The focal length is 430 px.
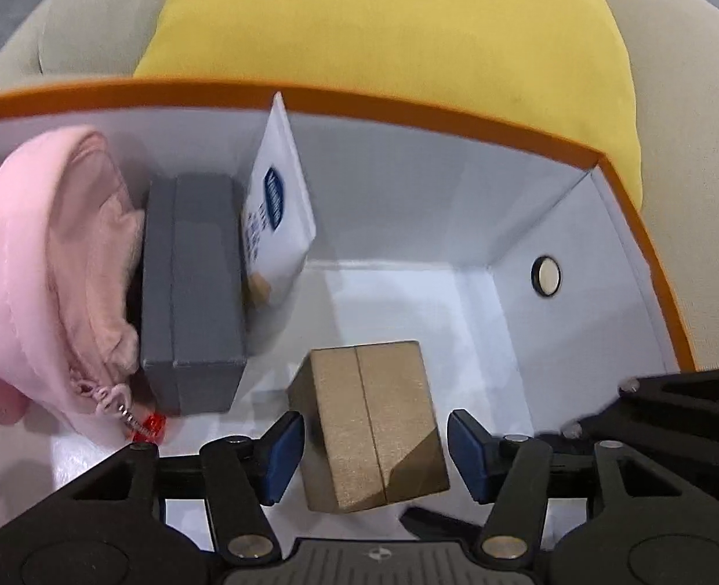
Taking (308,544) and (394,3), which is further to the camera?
(394,3)

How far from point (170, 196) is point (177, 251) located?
24 mm

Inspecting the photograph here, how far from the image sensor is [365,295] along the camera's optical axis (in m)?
0.231

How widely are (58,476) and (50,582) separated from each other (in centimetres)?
13.9

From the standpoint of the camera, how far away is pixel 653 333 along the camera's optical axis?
0.507 feet

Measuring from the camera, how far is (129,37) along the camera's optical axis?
29.8cm

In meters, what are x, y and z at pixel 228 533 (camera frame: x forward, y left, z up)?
(0.063, 0.023, -0.040)

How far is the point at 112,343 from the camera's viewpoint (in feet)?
0.362

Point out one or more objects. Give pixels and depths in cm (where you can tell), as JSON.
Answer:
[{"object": "yellow cushion", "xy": [393, 10], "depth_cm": 24.5}, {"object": "pink fabric pouch", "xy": [57, 273], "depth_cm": 8.8}, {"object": "white packet", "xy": [277, 208]}, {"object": "gold-brown box", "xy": [373, 423], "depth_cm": 12.8}, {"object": "orange-rimmed storage box", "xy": [376, 104], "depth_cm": 14.8}, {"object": "grey box", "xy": [193, 290], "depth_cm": 12.8}]

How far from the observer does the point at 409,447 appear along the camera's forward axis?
0.126 metres

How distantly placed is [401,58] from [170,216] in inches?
7.33

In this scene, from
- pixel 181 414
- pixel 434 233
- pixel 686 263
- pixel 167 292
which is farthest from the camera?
pixel 686 263

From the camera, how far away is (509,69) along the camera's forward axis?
27.4 centimetres

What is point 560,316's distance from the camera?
0.210 metres

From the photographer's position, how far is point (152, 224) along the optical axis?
0.438 feet

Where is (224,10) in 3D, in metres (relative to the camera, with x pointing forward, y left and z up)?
(0.219, 0.084, 0.174)

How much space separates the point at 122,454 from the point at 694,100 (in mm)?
534

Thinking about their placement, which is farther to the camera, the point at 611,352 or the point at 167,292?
the point at 611,352
